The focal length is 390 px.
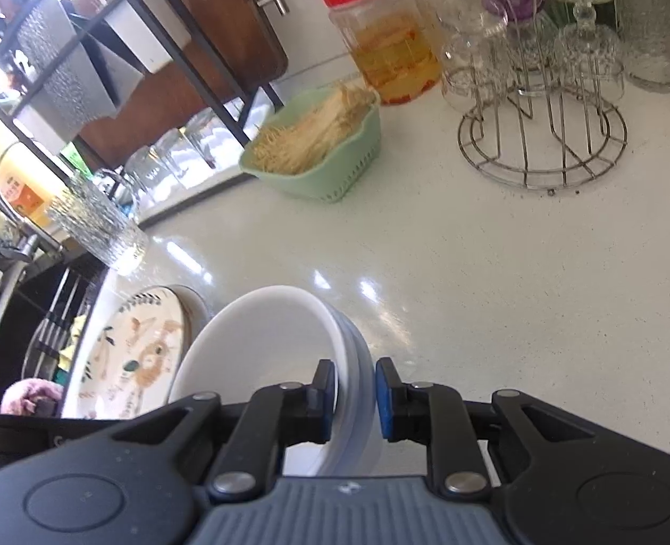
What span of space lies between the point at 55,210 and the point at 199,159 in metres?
0.222

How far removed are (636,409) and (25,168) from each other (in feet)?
3.542

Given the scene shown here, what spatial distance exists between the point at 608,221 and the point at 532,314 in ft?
0.333

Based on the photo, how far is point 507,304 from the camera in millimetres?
256

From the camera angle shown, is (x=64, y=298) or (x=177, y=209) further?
(x=64, y=298)

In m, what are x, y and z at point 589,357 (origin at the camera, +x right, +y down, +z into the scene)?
(0.161, 0.054, 0.208)

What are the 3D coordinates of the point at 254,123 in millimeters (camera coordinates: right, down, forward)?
(-119, -218, 542)

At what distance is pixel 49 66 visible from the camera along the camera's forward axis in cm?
33.5

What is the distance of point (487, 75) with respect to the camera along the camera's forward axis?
0.298 meters

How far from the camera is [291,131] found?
386 millimetres

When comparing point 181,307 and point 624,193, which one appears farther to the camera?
point 181,307

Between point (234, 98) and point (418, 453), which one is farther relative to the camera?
point (234, 98)

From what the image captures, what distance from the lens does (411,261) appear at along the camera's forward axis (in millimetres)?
313

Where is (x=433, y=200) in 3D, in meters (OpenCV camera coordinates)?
(0.087, -0.064, 0.340)

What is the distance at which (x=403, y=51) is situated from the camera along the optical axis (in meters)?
0.405

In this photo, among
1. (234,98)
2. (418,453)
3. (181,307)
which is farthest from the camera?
(234,98)

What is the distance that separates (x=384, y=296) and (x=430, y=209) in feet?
0.297

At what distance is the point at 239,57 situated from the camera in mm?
438

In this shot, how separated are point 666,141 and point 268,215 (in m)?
0.423

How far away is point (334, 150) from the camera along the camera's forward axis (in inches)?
13.31

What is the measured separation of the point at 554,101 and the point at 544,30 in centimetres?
9.0

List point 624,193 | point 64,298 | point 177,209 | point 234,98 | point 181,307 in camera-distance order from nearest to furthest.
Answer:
point 624,193 < point 181,307 < point 234,98 < point 177,209 < point 64,298

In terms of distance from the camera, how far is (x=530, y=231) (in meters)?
0.277
